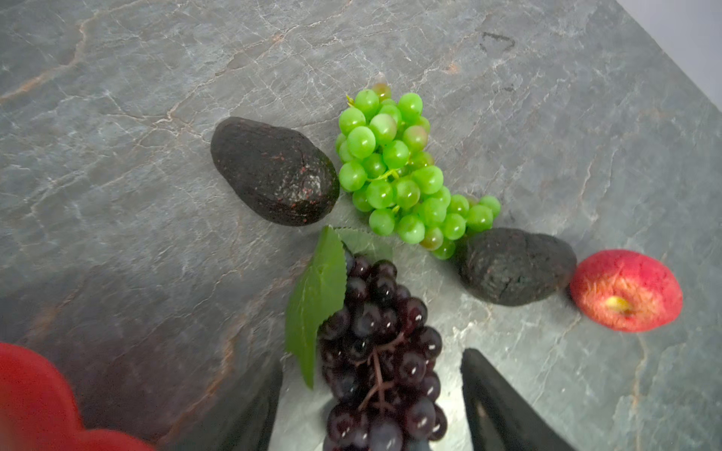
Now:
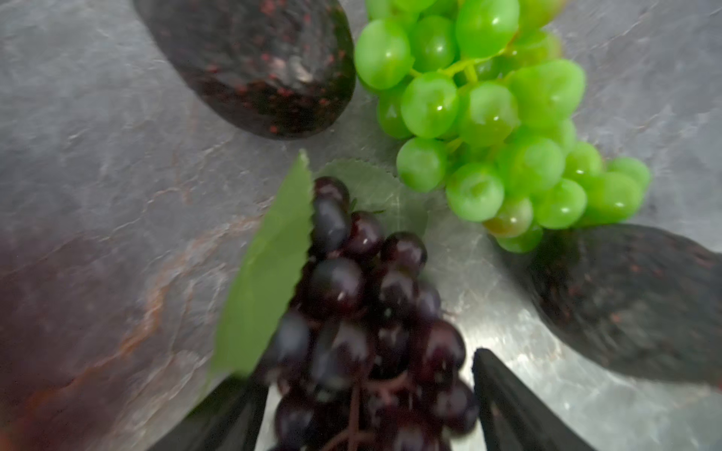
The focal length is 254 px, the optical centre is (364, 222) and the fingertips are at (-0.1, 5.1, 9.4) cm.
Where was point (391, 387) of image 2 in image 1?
[394, 344]
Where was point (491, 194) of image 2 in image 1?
[418, 228]
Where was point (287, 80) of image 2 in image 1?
[313, 196]
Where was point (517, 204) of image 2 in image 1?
[433, 231]
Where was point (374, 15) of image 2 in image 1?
[344, 160]
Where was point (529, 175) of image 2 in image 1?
[431, 216]
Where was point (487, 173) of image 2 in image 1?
[414, 218]
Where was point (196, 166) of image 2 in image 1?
[245, 253]
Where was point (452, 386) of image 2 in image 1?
[426, 329]
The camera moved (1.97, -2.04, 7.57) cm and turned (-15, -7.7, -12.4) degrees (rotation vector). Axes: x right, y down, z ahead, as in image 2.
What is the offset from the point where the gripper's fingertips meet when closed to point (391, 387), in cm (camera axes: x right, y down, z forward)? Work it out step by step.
In image 1: (394, 344)
Lens distortion: small
Without the rotation = (394, 344) rotated by (15, 7.7, 12.4) degrees = (407, 278)
Disparity in y = 278 − 387 = -109 px
Pixels from centre = 278 − 222 = 56 px
Depth = (focal length × move down − pixels from centre × move ahead) / disparity = (254 × (-2.04) − 56 × 7.57) / (-109) = (-518.16 − 423.92) / (-109) = -942.08 / (-109) = 8.6 cm
Right of the camera ≈ 0.9 cm
Down from the camera ≈ 5.3 cm
From the fingertips = (right, down, depth) − fingertips = (0.9, 5.3, 8.6) − (-0.1, 5.1, 9.4) = (1.0, 0.2, -0.8) cm
Would closing now pinch that exact spot? yes
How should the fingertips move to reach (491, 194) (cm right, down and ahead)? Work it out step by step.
In image 1: (418, 228)
Lens distortion: small
Without the rotation = (418, 228) rotated by (15, 7.7, 12.4) degrees = (461, 176)
Disparity in x = 461 − 491 = -30 px
Pixels from centre = 461 − 364 = 97 px
Depth = (focal length × move right − pixels from centre × move ahead) / disparity = (254 × 1.97 − 97 × 7.57) / (-30) = (500.38 − 734.29) / (-30) = -233.91 / (-30) = 7.8 cm
Right of the camera = (x − centre x) × depth / focal length = (491 − 364) × 7.8 / 254 = 3.9 cm
Down from the camera = (y − centre y) × depth / focal length = (194 − 222) × 7.8 / 254 = -0.9 cm
From the fingertips = (right, down, depth) − fingertips = (3.9, -0.9, 7.8) − (-0.1, 5.1, 9.4) = (4.0, -6.0, -1.6) cm
Would closing now pinch that exact spot? no
